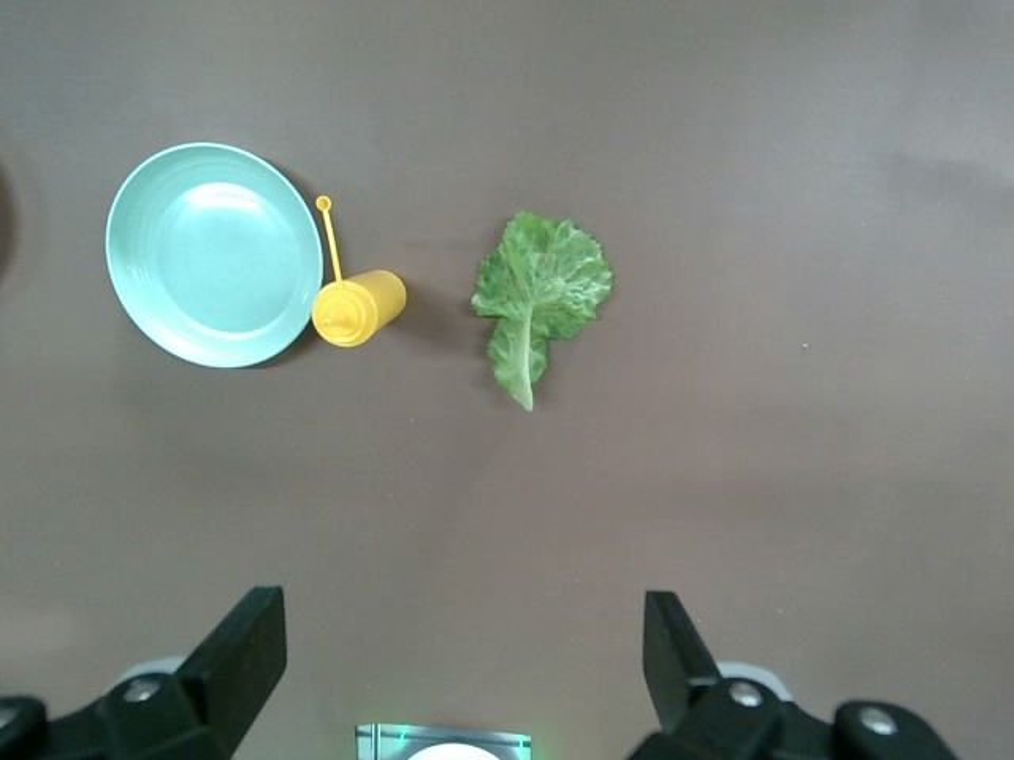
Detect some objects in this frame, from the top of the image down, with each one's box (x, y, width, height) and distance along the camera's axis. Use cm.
turquoise plate: [106, 142, 217, 225], 56.7 cm
yellow plastic bottle: [312, 196, 95, 151], 42.9 cm
green lettuce leaf: [472, 212, 140, 198], 55.1 cm

